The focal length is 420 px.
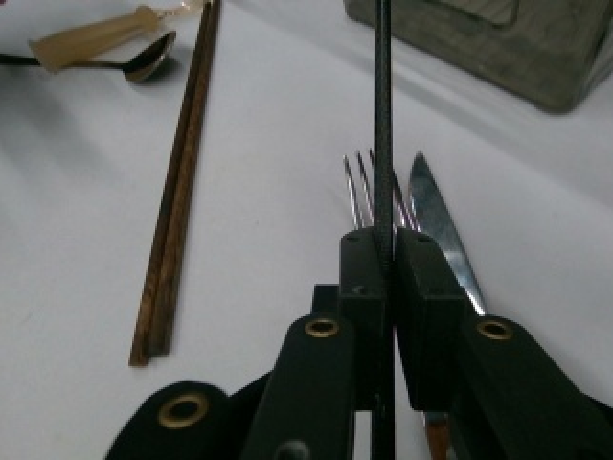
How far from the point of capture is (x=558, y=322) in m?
0.135

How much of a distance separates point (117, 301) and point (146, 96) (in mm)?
134

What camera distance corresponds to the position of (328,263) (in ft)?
0.556

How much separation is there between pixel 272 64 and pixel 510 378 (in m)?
0.230

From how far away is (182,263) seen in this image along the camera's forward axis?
18.7 centimetres

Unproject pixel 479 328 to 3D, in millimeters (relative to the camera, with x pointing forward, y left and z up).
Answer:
(68, -29, -17)

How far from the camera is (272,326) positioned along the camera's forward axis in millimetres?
161

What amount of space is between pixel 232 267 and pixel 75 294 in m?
0.073

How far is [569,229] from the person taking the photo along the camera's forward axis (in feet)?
0.498

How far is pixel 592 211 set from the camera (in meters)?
0.153

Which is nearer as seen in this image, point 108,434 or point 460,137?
point 108,434

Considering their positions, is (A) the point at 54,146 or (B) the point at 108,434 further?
(A) the point at 54,146

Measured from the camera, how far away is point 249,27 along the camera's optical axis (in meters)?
0.273

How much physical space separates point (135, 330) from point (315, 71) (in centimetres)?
16.1

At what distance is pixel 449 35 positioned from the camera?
199mm

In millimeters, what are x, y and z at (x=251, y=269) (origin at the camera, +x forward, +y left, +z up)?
(177, 22, -16)

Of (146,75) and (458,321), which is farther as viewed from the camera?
(146,75)

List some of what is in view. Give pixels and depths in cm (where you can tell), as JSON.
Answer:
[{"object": "knife", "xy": [435, 221], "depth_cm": 16.3}, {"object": "thin black stick", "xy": [382, 115]}, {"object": "fork", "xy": [363, 186], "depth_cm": 18.4}]
